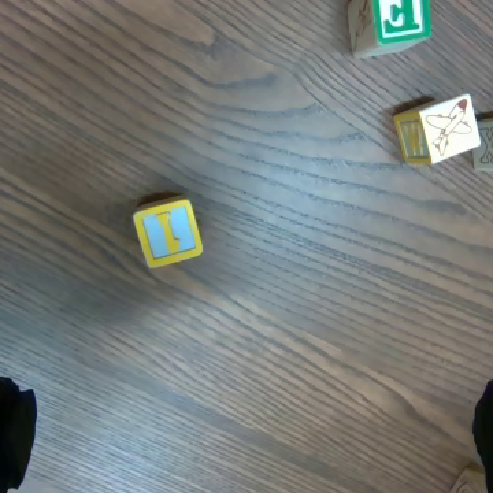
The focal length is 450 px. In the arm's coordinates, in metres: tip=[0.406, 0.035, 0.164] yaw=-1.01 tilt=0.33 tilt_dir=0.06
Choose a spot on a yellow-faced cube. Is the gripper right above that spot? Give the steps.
Yellow-faced cube: pixel (165, 223)
Going straight down, the gripper lands at: (190, 257)
Error right in the image ≈ -0.013 m
Error up in the image ≈ 0.024 m
Image right, in the arm's axes = (cos(yaw), sin(yaw)) = (cos(-1.01), sin(-1.01)) = (0.532, -0.847)
Image up, in the arm's axes = (-sin(yaw), cos(yaw)) = (0.847, 0.532)
Move = error right * image right + error up * image up = -0.013 * (0.532, -0.847) + 0.024 * (0.847, 0.532) = (0.013, 0.024) m
Target = tip + move = (0.406, 0.035) + (0.013, 0.024) = (0.419, 0.059) m
Length of the move = sqrt(0.013^2 + 0.024^2) = 0.027 m
Lined up (within 0.02 m)? 0.027 >= 0.02, so no
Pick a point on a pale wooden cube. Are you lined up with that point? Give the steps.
Pale wooden cube: pixel (390, 22)
Going straight down, the gripper lands at: (190, 257)
Error right in the image ≈ 0.100 m
Error up in the image ≈ 0.125 m
Image right, in the arm's axes = (cos(yaw), sin(yaw)) = (cos(-1.01), sin(-1.01)) = (0.532, -0.847)
Image up, in the arm's axes = (-sin(yaw), cos(yaw)) = (0.847, 0.532)
Move = error right * image right + error up * image up = 0.100 * (0.532, -0.847) + 0.125 * (0.847, 0.532) = (0.159, -0.018) m
Target = tip + move = (0.406, 0.035) + (0.159, -0.018) = (0.565, 0.017) m
Length of the move = sqrt(0.159^2 + (-0.018)^2) = 0.160 m
Lined up (within 0.02 m)? 0.160 >= 0.02, so no
